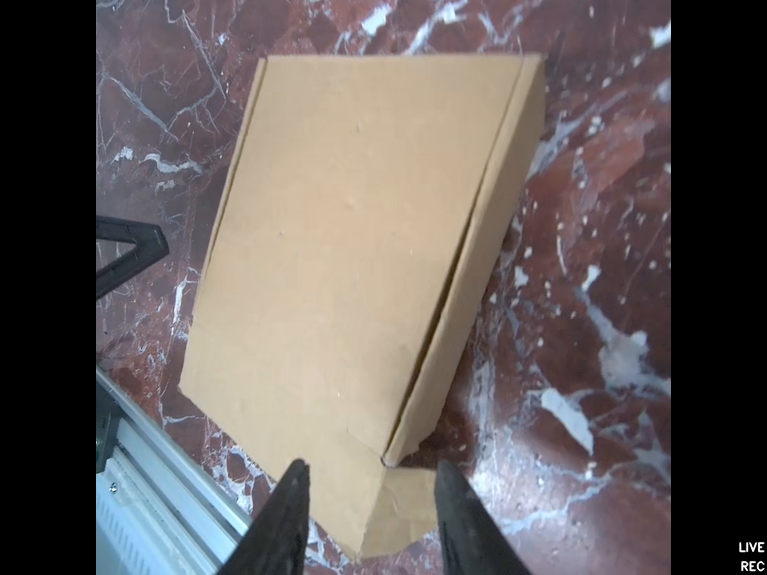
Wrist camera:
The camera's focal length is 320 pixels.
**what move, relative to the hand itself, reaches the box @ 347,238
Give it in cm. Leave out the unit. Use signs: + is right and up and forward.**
(-0.7, 4.0, 8.2)

